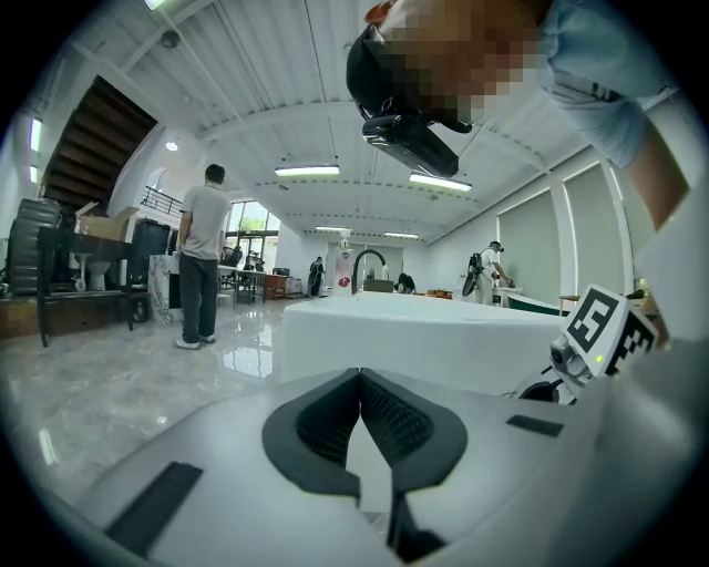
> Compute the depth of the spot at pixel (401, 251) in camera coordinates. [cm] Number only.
514.5
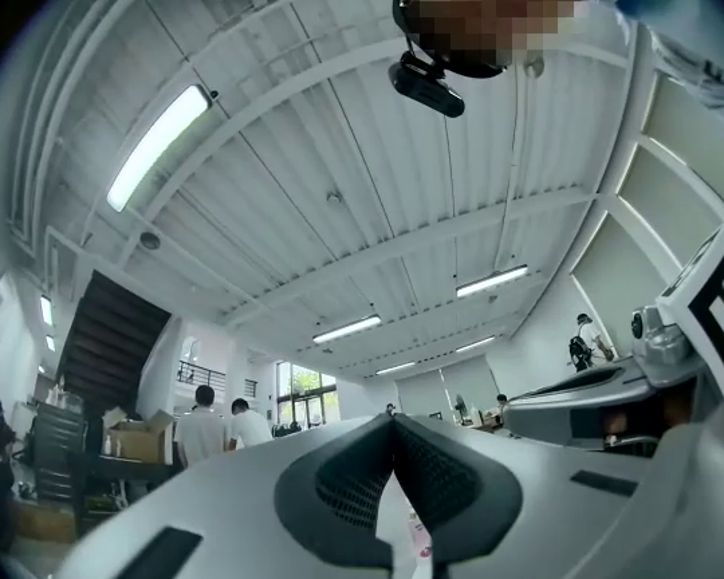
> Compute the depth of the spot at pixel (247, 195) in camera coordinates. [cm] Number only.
164.1
